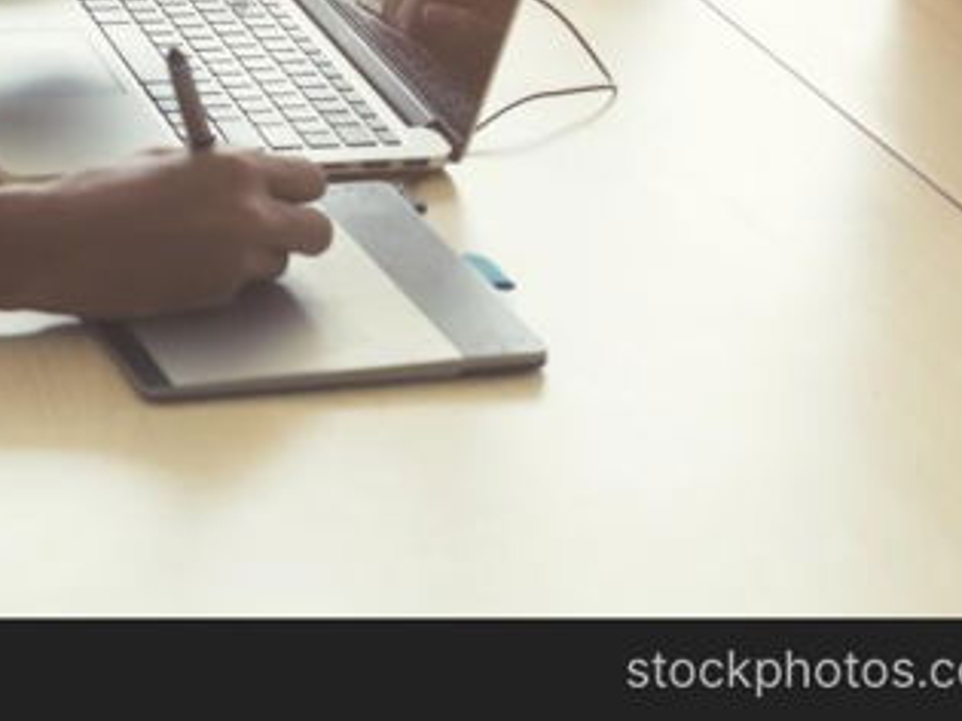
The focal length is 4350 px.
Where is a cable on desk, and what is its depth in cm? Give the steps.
Location: (569, 90)
Edge pixels: (474, 129), (593, 44)
Size in the image = √((593 - 474)² + (129 - 44)²) = 146 px
True size ≈ 7.4 cm
Distance from the camera = focal length × true size / size in the image = 4350 × 7.4 / 146 = 220.5 cm
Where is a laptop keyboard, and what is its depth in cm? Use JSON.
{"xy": [236, 59], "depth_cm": 216.2}
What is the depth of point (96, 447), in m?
1.819
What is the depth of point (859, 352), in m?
1.927
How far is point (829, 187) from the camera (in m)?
2.082
